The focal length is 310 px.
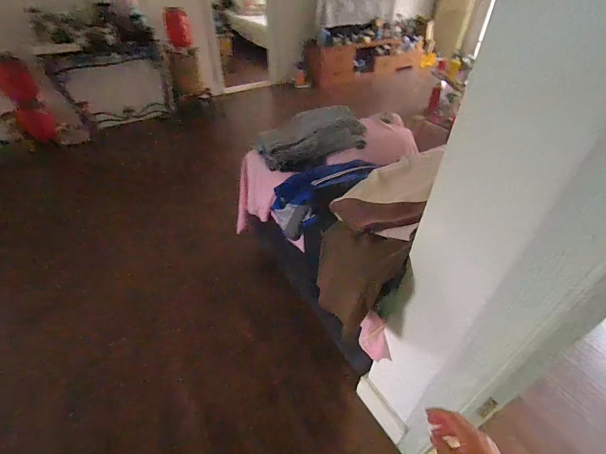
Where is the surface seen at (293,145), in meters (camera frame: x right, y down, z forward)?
(-0.041, -0.375, 1.437)

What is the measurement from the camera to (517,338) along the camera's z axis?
600 mm

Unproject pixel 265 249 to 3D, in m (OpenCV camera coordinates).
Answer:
(-0.188, 0.112, 1.581)

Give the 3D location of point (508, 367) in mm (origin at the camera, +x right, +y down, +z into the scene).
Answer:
(412, 281, 628)

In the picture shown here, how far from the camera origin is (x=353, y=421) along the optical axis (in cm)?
126.9

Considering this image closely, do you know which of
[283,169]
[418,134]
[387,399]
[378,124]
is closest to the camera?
[387,399]

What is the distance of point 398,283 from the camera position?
2.785ft

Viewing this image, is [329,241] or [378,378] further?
[378,378]

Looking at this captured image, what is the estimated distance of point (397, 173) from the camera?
40.83 inches

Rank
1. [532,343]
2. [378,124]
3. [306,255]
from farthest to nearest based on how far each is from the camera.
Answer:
1. [378,124]
2. [306,255]
3. [532,343]

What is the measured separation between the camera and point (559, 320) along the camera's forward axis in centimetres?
53.8

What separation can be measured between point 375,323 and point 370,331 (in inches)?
1.51

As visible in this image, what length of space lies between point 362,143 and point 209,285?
3.050 ft

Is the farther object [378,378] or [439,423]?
[378,378]

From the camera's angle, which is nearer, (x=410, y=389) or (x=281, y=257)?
(x=410, y=389)

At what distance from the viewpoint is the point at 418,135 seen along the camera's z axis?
2108mm

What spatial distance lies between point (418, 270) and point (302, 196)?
0.591 metres

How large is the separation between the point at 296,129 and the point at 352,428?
1.289 meters

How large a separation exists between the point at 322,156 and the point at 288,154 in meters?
0.161

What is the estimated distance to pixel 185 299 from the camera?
1063mm

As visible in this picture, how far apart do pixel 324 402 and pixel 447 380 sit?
26.05 inches

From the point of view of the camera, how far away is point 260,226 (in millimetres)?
1577

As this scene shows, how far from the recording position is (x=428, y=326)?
802 millimetres
